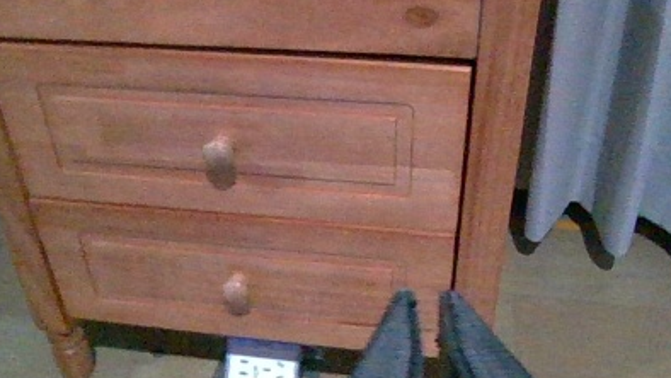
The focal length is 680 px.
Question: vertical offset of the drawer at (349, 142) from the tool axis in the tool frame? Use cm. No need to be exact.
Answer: Down: 18 cm

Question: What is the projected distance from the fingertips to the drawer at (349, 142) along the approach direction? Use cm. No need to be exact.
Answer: Around 39 cm

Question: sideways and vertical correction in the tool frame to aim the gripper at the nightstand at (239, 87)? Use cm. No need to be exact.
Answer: Left: 11 cm, down: 14 cm

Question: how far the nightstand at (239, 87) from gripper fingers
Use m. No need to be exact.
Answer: Around 0.43 m

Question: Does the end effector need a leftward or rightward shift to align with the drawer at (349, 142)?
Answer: Left

